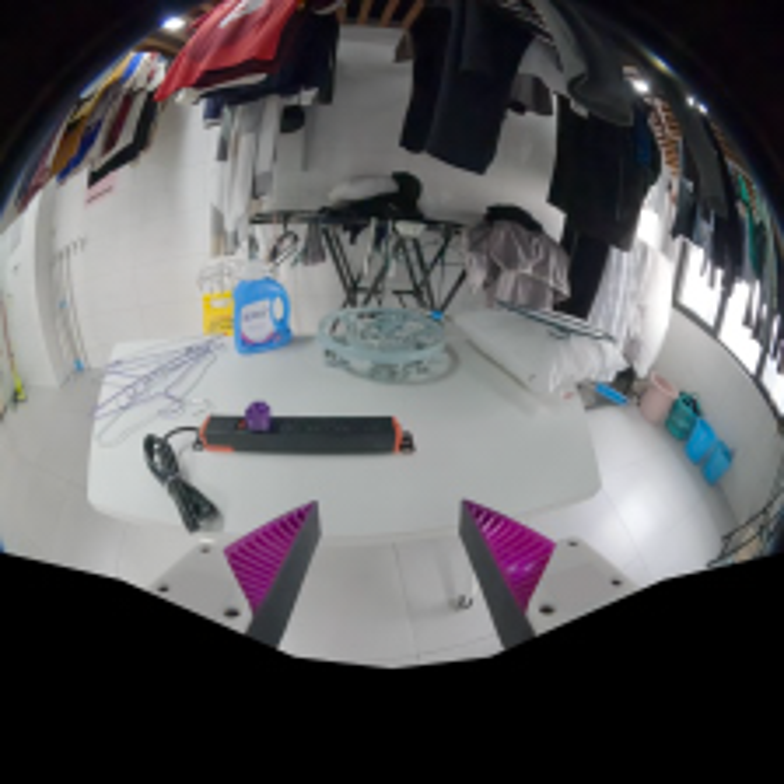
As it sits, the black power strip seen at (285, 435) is 42 millimetres tall.
